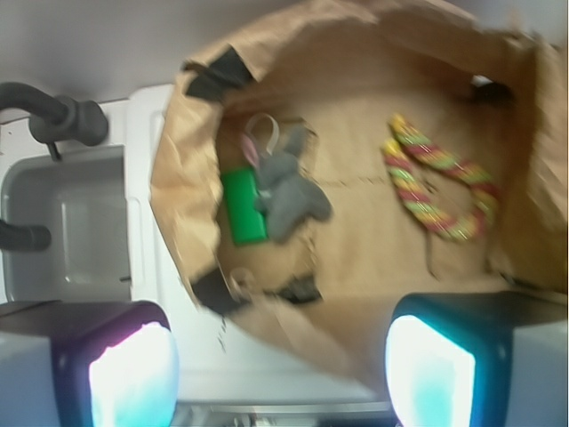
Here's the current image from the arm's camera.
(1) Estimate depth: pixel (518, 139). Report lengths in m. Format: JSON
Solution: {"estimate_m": 0.198}
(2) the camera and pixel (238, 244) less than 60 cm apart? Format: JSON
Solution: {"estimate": true}
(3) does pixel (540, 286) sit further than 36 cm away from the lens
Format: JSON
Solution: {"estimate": false}
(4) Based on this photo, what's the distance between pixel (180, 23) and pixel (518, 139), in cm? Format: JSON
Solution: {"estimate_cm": 26.5}
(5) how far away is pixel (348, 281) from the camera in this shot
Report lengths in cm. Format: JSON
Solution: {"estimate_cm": 24.9}
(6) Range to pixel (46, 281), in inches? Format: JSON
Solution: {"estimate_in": 13.8}
